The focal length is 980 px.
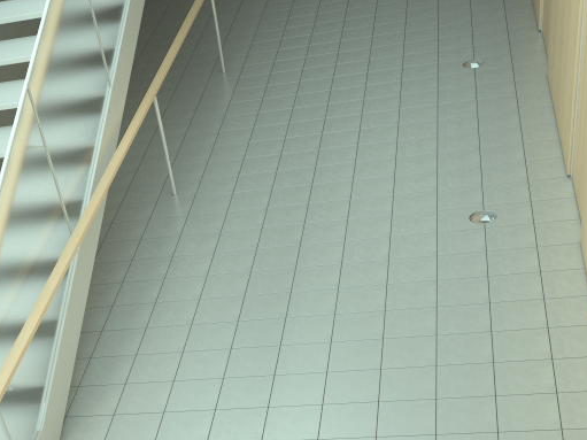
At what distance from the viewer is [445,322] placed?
6325 mm

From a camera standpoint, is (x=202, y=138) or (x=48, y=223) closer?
(x=48, y=223)

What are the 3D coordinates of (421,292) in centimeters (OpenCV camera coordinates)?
(83, 47, 667)

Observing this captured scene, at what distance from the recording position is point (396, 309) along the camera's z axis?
6535 mm

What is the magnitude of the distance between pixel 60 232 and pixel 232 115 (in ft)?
12.9

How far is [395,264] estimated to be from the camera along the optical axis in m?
7.04

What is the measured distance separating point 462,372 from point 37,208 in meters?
2.66

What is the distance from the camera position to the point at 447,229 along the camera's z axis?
7.37 m

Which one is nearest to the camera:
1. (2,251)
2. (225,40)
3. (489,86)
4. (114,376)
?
(2,251)

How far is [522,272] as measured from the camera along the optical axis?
6.71 metres

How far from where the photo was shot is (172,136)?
9.73 meters

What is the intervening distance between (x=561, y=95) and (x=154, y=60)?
196 inches

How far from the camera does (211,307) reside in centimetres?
689

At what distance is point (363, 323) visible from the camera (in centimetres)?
644

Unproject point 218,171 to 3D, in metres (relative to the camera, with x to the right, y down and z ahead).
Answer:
(-0.64, -0.38, 8.86)

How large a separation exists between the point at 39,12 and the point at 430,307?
4033 millimetres

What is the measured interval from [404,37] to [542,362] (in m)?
5.75

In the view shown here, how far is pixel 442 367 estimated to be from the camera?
19.4ft

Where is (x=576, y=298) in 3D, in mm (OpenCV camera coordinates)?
(1730, 493, 6359)

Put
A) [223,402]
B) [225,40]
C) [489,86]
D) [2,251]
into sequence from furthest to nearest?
1. [225,40]
2. [489,86]
3. [223,402]
4. [2,251]

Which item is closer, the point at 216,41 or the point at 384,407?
the point at 384,407

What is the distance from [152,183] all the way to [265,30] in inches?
141

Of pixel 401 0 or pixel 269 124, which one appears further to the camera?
pixel 401 0
